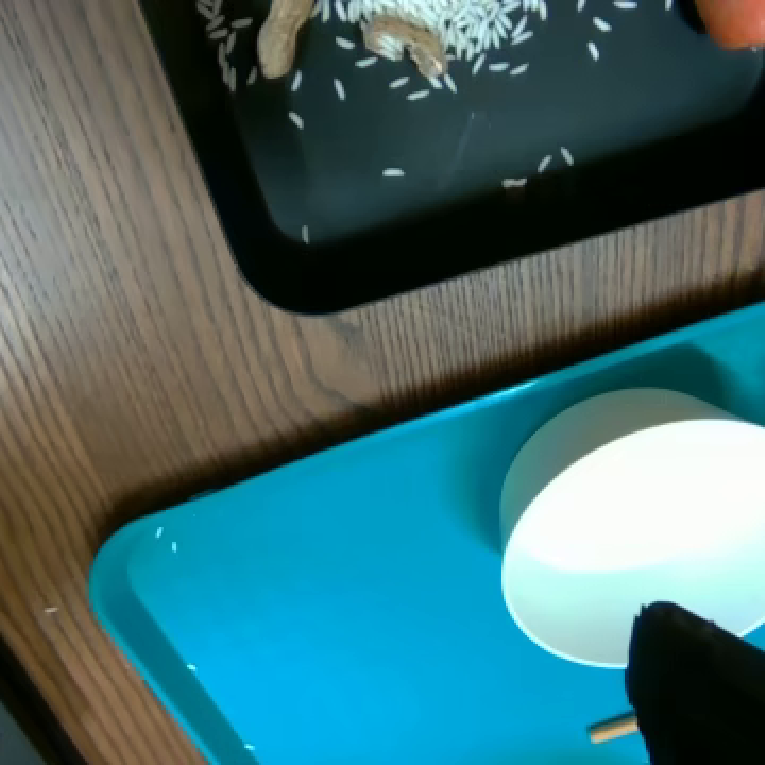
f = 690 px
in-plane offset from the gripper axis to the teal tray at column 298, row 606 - 0.2 centimetres to the left, then 16.8 centimetres down
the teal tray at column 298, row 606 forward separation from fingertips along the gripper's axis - 17.9 centimetres
